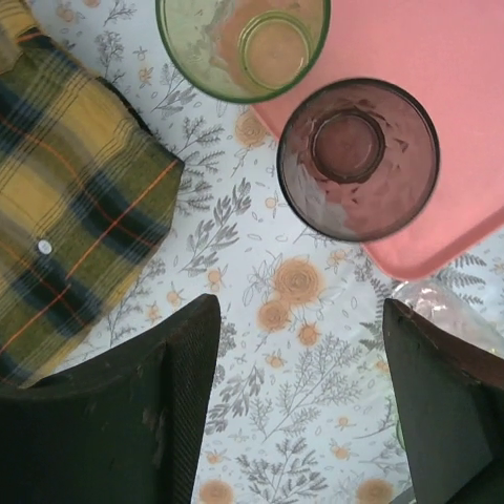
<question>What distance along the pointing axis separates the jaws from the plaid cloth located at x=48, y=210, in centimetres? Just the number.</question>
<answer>16.4</answer>
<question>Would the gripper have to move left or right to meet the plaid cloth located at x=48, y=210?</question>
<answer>left</answer>
